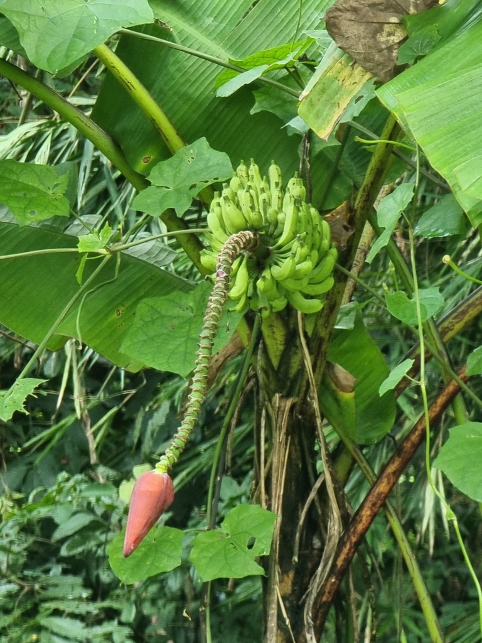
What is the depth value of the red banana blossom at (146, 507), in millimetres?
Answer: The red banana blossom at (146, 507) sits about 1934 mm away.
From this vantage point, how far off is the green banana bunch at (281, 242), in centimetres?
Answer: I'd estimate 245.8 cm.
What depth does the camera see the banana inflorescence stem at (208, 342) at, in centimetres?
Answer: 197.6 cm, roughly.
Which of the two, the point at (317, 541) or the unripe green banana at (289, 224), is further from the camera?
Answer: The point at (317, 541), by depth.
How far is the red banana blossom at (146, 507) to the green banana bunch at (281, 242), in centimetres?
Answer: Around 81.7 cm, point to point.
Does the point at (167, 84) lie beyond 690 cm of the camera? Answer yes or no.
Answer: No
